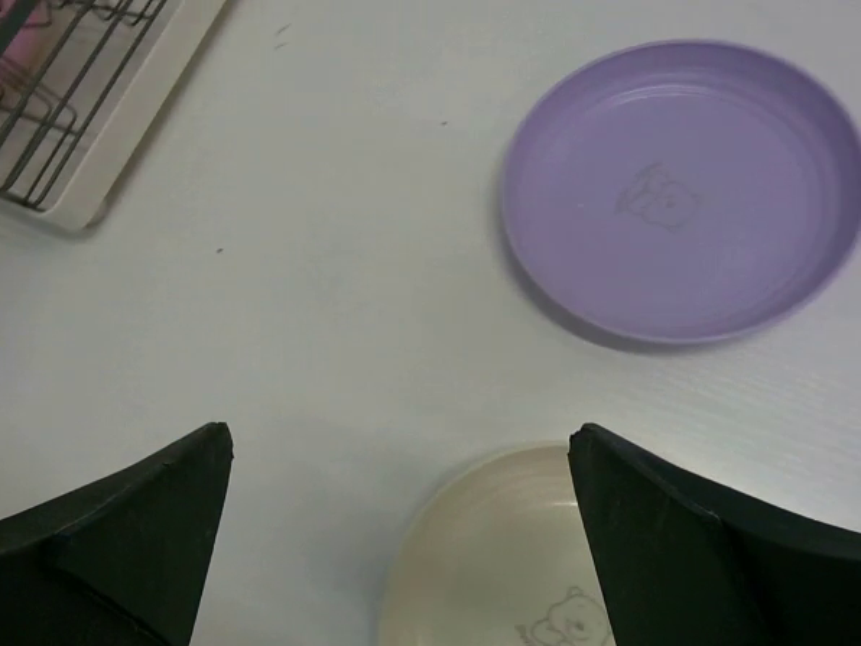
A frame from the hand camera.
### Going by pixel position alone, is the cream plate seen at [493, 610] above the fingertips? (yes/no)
no

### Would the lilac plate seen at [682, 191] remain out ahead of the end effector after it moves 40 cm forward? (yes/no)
no

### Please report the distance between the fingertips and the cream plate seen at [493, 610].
20.5 cm

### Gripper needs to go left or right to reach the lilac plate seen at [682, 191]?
right

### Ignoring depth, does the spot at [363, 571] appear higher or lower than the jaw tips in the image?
lower

